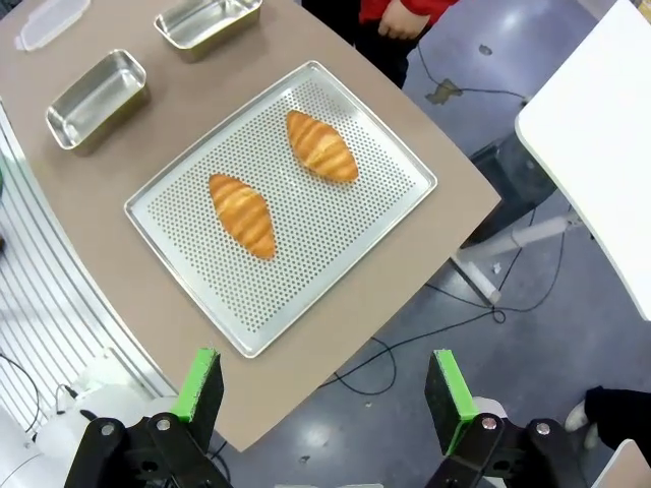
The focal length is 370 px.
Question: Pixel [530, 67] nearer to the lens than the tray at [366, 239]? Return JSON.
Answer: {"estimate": false}

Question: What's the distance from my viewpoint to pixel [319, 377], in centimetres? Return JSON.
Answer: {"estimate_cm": 51.9}

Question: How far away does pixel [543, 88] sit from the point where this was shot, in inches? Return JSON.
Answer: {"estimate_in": 26.1}

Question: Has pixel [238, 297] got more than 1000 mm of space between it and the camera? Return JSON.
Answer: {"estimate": false}

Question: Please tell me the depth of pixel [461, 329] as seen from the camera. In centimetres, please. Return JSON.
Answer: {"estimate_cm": 148.6}

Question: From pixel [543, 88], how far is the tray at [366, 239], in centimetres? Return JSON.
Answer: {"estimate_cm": 55.3}

